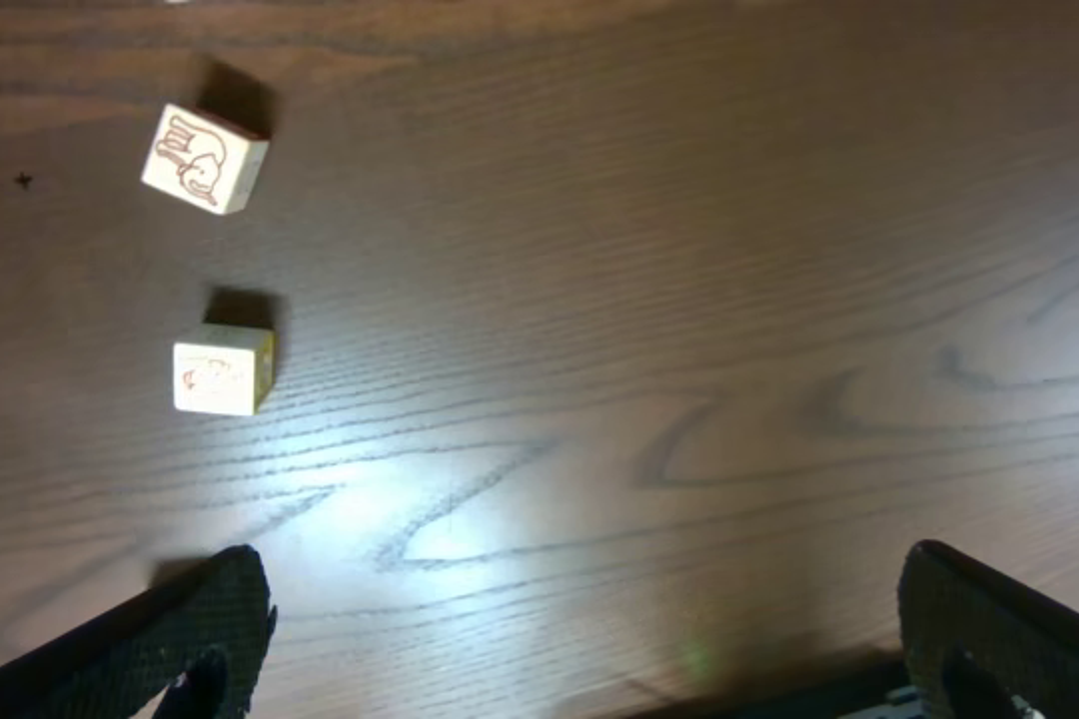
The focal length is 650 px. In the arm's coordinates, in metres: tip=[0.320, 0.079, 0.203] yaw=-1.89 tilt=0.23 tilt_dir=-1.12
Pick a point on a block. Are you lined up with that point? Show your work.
Block: at (204, 160)
Where the gripper would land: (497, 310)
Offset right in the image ~ -0.106 m
Offset up in the image ~ 0.065 m
Image right, in the arm's axes = (cos(yaw), sin(yaw)) = (cos(-1.89), sin(-1.89)) = (-0.314, -0.949)
Image up, in the arm's axes = (-sin(yaw), cos(yaw)) = (0.949, -0.314)
Move = offset right * image right + offset up * image up = -0.106 * (-0.314, -0.949) + 0.065 * (0.949, -0.314) = (0.095, 0.080) m
Target = tip + move = (0.320, 0.079) + (0.095, 0.080) = (0.415, 0.159) m
Distance to move = sqrt(0.095**2 + 0.080**2) = 0.124 m
Lined up (within 0.02 m)? 0.124 >= 0.02, so no
